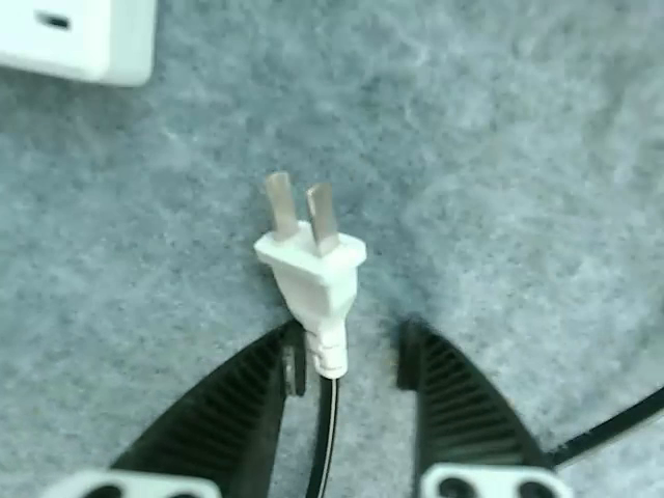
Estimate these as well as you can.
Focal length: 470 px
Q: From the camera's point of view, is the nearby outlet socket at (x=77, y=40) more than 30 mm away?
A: yep
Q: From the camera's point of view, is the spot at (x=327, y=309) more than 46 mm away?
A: yep
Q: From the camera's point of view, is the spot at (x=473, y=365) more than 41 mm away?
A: yep
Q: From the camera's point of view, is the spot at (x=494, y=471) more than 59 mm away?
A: yep
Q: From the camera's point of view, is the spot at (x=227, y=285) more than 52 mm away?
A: yep
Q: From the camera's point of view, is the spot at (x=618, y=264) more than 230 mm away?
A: nope
